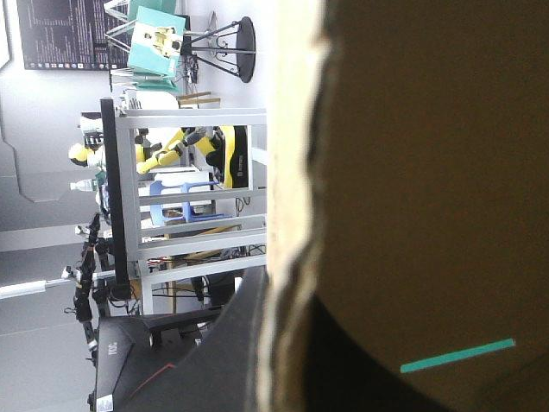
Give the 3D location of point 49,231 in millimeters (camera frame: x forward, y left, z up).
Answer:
(5010, 2613, -298)

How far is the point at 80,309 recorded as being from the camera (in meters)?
1.925

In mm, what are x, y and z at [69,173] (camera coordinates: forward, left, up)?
(4902, 2350, 379)

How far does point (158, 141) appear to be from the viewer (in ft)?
11.627

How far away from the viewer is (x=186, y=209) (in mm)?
4564

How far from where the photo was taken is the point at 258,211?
3536 mm

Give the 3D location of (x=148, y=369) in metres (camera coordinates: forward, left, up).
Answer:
(1.419, 0.407, -0.528)

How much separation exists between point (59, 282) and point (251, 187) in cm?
155.6

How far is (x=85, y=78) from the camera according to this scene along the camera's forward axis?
15.303ft

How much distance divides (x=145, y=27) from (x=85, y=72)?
1.973 metres

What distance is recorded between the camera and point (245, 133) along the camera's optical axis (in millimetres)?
3319

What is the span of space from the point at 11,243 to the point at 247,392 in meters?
5.724

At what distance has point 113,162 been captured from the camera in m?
1.671

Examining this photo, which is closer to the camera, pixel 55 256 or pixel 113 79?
pixel 113 79

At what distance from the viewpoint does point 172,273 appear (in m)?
2.000

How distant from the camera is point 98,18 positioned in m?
4.542

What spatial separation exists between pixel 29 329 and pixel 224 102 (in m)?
2.747

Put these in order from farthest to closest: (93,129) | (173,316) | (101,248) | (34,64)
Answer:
(34,64) → (93,129) → (101,248) → (173,316)

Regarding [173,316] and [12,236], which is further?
[12,236]

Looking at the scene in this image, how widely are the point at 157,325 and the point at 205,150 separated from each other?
7.589ft

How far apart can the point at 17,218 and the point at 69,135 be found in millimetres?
1113

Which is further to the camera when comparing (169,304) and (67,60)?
(67,60)

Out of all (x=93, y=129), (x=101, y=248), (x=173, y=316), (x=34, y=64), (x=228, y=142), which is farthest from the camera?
(x=34, y=64)
